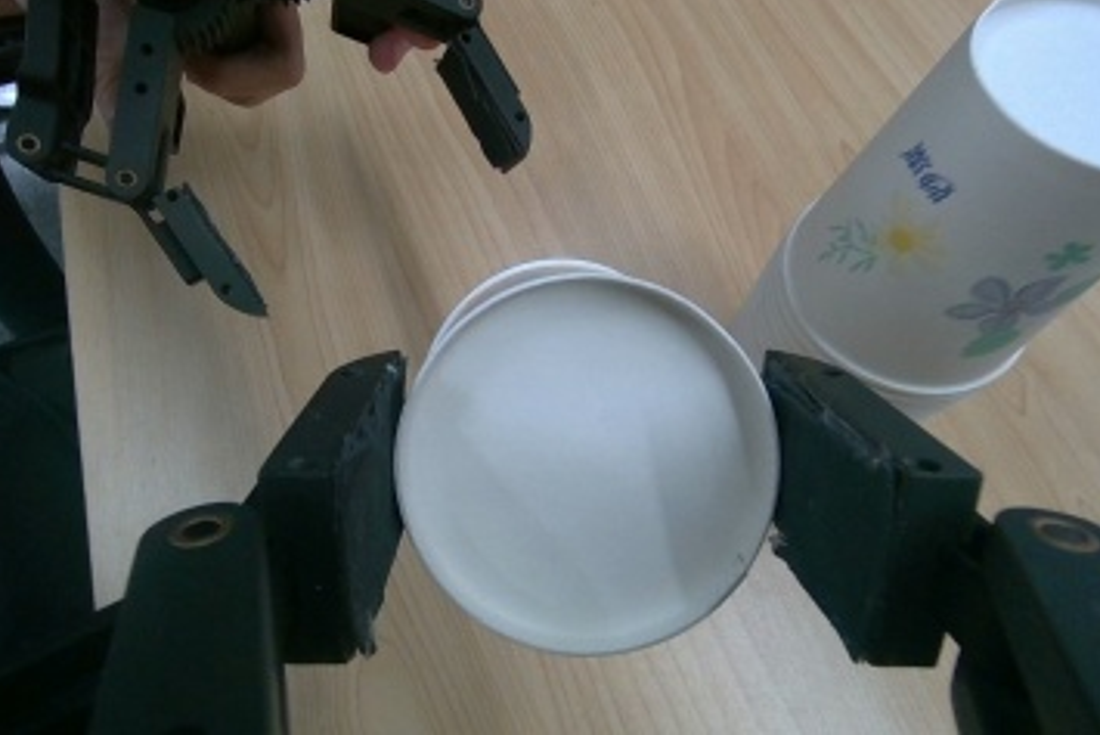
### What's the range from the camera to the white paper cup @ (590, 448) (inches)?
about 3.4 inches

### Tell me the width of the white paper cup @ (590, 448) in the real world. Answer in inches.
about 1.9 inches

